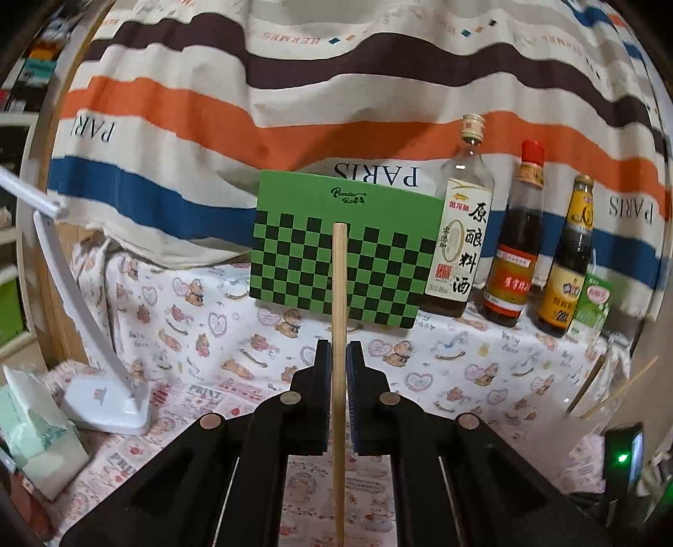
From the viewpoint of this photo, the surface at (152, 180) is 26.3 centimetres away.
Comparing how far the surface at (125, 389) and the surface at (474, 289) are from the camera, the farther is the surface at (474, 289).
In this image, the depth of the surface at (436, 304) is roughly 29.9 centimetres.
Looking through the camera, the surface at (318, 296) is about 25.3 centimetres away.
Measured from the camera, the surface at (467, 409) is 29.9 centimetres away.
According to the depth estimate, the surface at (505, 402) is 29.0 centimetres from the camera.
